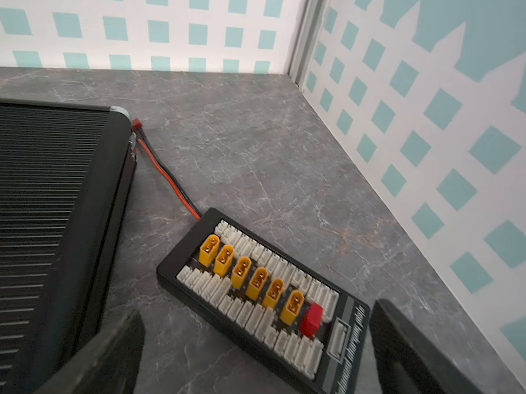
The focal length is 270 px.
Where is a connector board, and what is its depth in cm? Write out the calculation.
Location: (265, 297)
Endpoints: (245, 349), (306, 267)
Size in the image = √((306 - 245)² + (349 - 267)²) = 102 px
Real size ≈ 6.9 cm
Depth = focal length × real size / size in the image = 270 × 6.9 / 102 = 18.3 cm
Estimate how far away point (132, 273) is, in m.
0.201
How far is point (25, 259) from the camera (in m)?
0.133
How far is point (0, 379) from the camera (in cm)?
10.1
